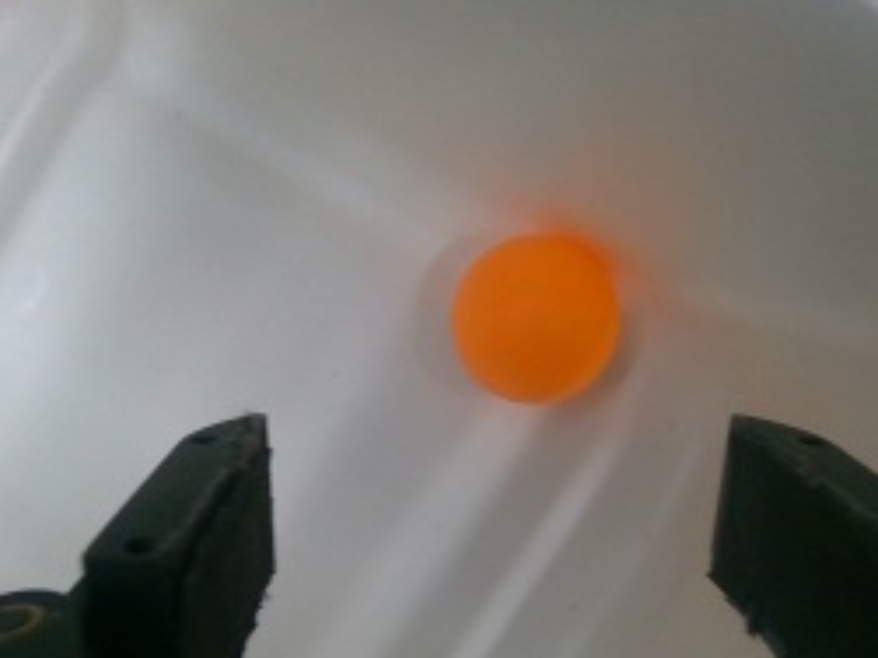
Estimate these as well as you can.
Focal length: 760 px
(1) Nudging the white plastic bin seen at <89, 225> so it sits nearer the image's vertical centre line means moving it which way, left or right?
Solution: Right.
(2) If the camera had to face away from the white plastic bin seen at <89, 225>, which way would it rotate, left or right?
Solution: Right.
